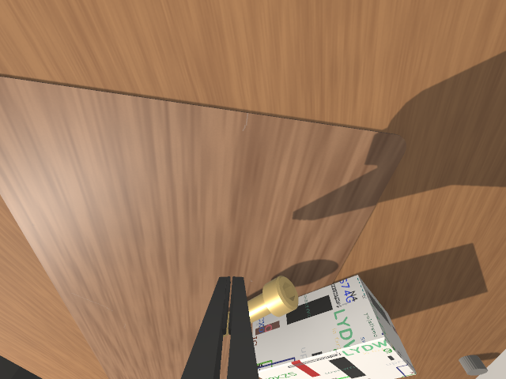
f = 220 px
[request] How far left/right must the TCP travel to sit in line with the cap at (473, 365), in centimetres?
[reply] Right by 24.9 cm.
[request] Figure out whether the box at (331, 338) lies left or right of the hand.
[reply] Right.
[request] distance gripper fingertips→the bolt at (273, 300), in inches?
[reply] Approx. 1.8 in.
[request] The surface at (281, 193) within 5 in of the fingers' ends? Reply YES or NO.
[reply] YES.
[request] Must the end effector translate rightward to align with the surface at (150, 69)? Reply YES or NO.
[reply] NO.
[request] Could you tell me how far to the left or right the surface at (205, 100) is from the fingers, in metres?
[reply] Left by 0.010 m.
